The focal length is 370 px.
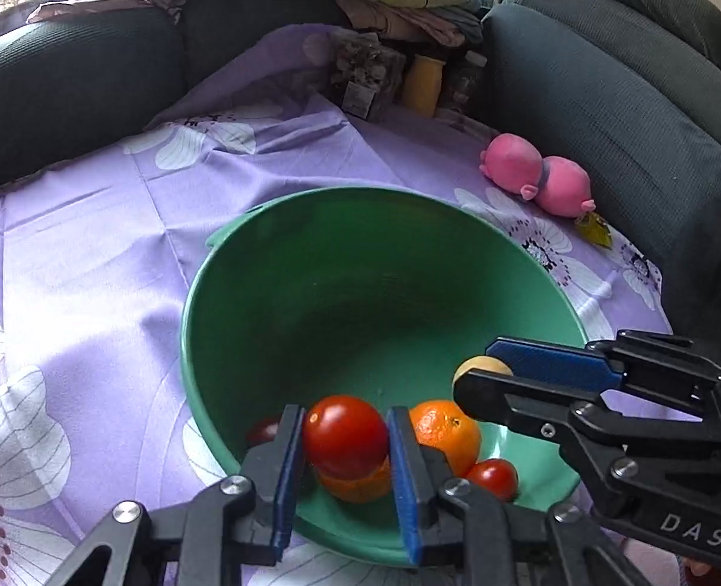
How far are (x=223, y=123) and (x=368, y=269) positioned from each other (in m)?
0.289

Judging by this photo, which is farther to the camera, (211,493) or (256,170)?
(256,170)

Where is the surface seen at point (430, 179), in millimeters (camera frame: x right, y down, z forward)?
(85, -139, 425)

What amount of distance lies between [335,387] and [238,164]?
0.756 ft

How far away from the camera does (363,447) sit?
9.9 centimetres

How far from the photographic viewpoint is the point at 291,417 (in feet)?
0.338

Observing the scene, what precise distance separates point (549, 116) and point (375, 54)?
0.335 meters

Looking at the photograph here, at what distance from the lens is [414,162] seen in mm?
446

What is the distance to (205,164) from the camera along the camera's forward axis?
13.00 inches

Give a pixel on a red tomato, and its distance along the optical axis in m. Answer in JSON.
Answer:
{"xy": [345, 435], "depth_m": 0.099}

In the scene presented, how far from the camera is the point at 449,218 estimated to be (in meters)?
0.226

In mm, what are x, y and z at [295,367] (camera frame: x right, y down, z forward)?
(-39, 44, 211)

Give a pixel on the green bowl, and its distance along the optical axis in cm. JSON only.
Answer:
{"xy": [291, 271], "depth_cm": 21.7}

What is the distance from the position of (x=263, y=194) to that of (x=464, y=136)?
16.93 inches

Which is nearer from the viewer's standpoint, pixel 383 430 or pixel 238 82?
pixel 383 430

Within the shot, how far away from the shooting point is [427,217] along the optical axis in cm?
22.9

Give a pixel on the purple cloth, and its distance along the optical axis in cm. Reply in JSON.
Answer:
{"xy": [83, 271], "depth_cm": 22.3}

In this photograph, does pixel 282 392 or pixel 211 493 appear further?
pixel 282 392

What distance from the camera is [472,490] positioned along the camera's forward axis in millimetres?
71

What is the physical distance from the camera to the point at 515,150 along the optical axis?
44.2cm
